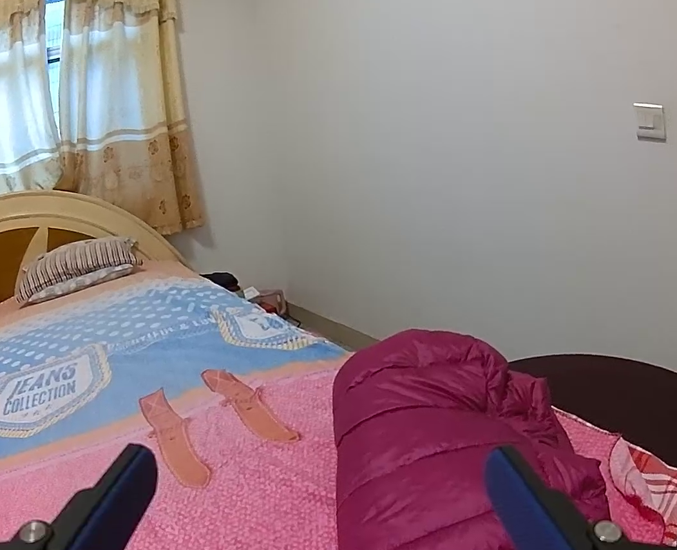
Could you tell me how far apart point (x=258, y=506) and point (x=344, y=48) really are in metres? 1.72 m
Which is further off, point (x=258, y=506) or point (x=68, y=49)? Point (x=68, y=49)
is point (x=416, y=341) behind point (x=60, y=166) depth-wise
Reply YES or NO. NO
